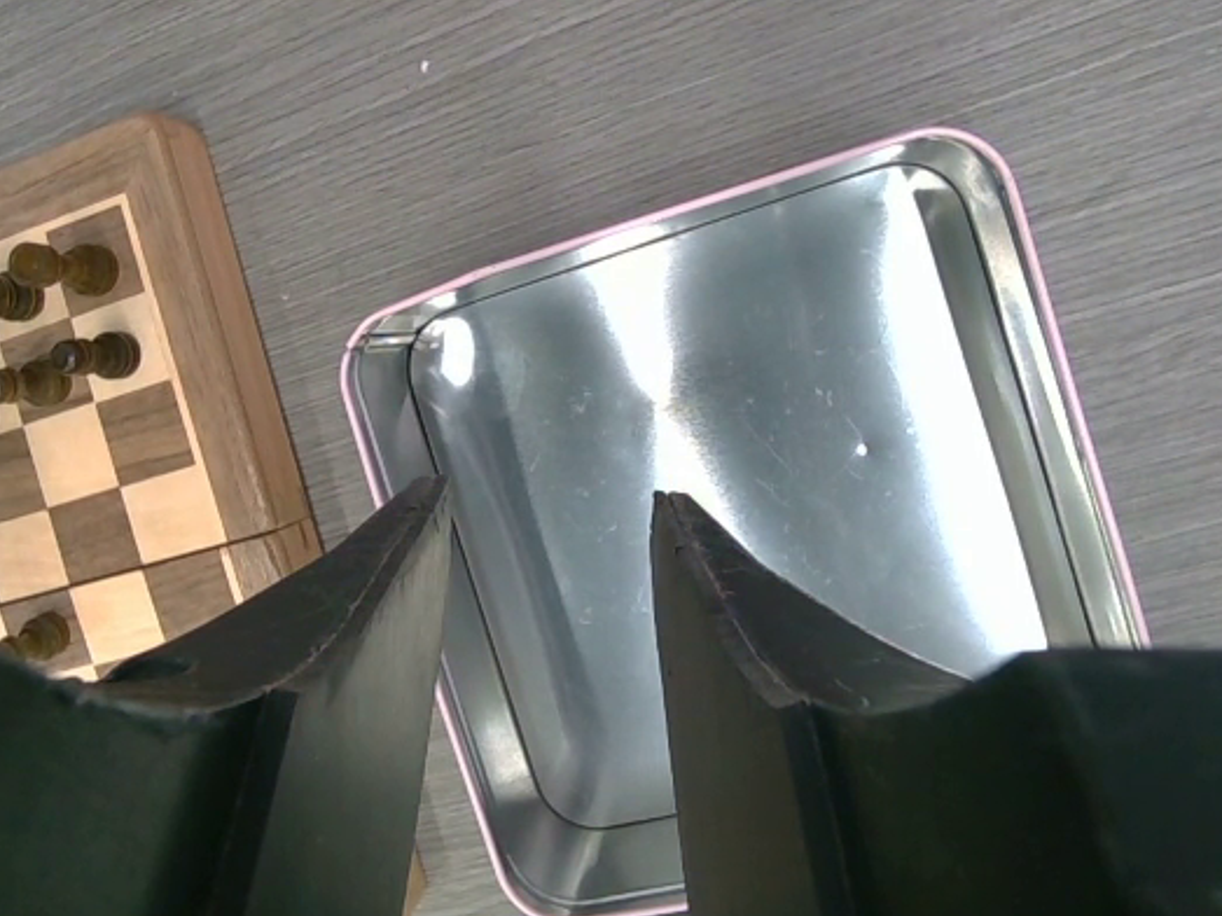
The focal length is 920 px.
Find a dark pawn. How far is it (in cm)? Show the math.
Location: (110, 354)
Edge pixels: (52, 355), (139, 355)
Apparent span = 139 − 52 = 87 px
Actual span ≈ 2.7 cm
Depth = focal length × actual span ÷ apparent span = 920 × 2.7 ÷ 87 = 28.6 cm
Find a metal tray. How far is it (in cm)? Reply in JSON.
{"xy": [818, 351], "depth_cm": 28.0}
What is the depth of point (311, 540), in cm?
31.4
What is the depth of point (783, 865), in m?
0.066
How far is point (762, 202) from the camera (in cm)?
27.2
